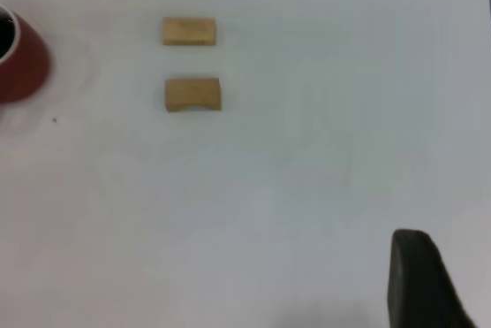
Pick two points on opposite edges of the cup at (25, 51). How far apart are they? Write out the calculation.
Physical size ~ 8.8 cm
Endpoints: (25, 21), (25, 98)
Apparent size = 98 - 21 = 77 px
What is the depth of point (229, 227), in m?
0.580
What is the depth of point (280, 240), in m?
0.580
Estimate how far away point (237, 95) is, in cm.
63.0
